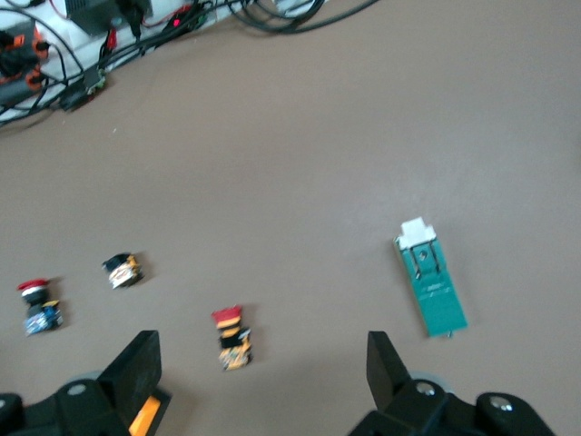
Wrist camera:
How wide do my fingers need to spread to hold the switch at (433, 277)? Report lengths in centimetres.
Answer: Roughly 4.5 centimetres
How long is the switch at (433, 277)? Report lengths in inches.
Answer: Roughly 5.3 inches
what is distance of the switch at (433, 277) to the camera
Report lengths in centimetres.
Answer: Roughly 39.3 centimetres
